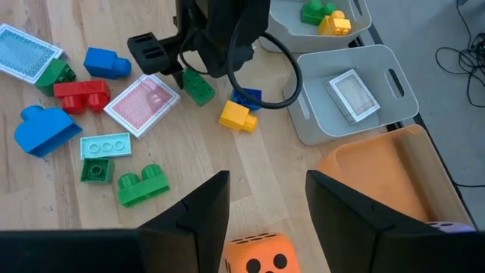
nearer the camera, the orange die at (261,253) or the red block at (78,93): orange die
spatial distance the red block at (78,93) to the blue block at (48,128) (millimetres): 59
